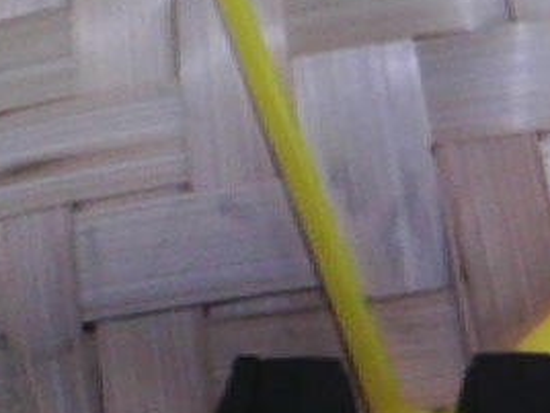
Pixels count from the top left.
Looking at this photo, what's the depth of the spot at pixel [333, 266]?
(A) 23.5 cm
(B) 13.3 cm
B
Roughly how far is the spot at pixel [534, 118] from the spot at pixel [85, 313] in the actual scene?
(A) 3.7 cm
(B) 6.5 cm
B
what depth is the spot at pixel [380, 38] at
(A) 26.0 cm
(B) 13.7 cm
B
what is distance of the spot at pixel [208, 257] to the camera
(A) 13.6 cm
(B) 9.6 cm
A
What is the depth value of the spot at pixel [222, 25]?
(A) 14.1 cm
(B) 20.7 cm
A
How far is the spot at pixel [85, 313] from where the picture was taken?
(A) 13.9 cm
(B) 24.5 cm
A
